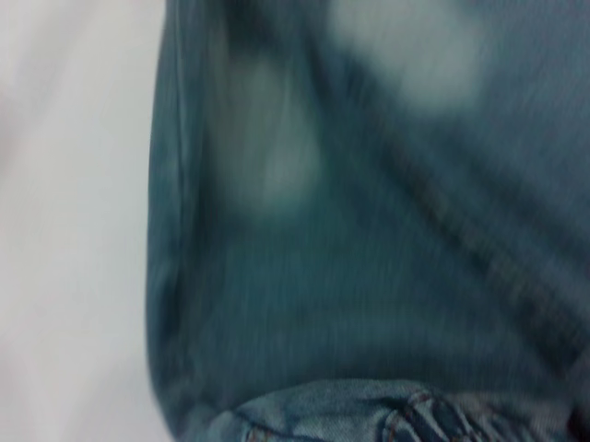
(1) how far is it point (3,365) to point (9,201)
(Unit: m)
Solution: 0.144
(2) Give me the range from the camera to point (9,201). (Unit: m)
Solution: 0.466
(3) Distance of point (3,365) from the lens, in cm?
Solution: 38.7
